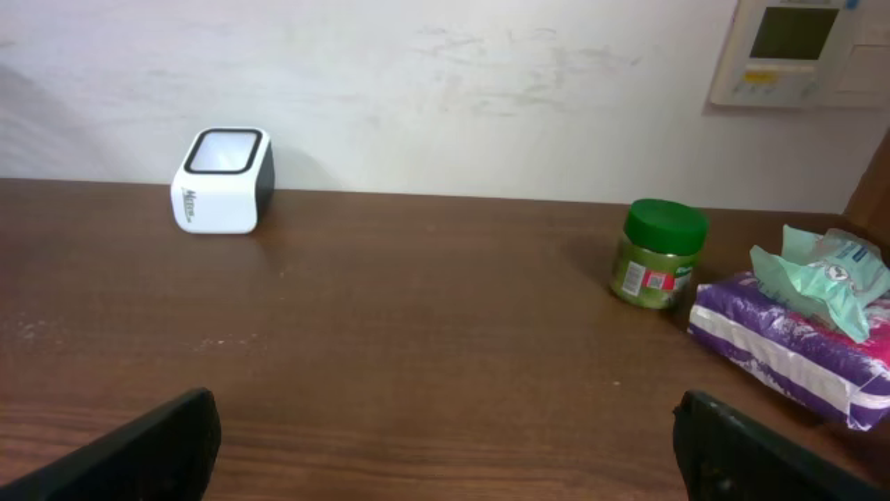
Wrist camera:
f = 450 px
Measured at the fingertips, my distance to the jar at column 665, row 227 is 34.1 cm.
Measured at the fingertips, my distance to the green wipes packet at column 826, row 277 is 33.2 cm.
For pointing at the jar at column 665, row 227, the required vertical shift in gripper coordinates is down.
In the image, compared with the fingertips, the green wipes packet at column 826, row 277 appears higher.
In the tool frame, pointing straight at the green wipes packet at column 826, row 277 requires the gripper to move down.
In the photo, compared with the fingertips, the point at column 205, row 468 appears lower.
